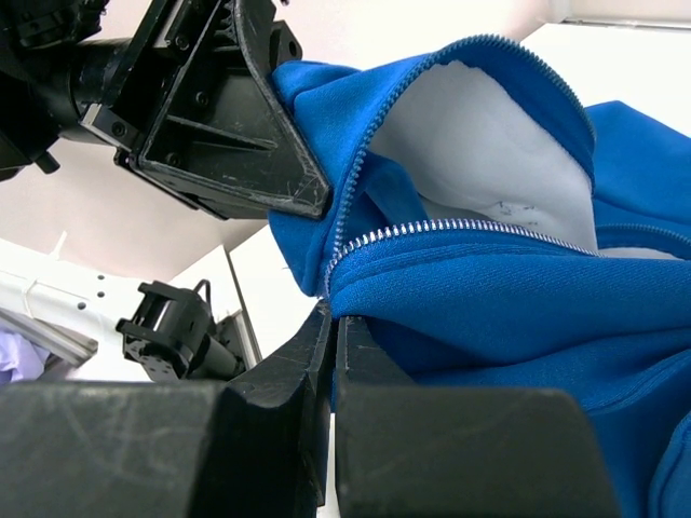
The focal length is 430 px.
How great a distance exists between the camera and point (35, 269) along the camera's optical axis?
1.351 feet

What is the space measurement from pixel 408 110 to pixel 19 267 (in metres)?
0.419

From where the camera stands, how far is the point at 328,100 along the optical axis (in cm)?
16.0

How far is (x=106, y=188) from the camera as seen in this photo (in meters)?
0.666

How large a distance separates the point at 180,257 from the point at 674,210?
0.715 metres

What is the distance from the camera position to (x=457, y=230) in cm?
13.9

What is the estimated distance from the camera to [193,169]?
0.178 meters

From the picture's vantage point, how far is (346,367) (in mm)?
86

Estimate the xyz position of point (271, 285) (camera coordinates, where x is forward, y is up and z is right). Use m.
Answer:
(0.613, -0.040, -0.106)

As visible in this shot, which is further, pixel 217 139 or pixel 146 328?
pixel 146 328

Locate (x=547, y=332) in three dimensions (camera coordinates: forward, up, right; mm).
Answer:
(141, -25, 69)

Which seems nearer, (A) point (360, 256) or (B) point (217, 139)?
(A) point (360, 256)

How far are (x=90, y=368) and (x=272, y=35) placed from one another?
26.16 inches

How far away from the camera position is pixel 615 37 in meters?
0.632

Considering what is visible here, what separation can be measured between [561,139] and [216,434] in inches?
7.49

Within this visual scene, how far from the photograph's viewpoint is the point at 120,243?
0.717 metres

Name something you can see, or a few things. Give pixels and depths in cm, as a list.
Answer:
- pale zipper (475, 227): 14.2 cm

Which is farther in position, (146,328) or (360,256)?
(146,328)
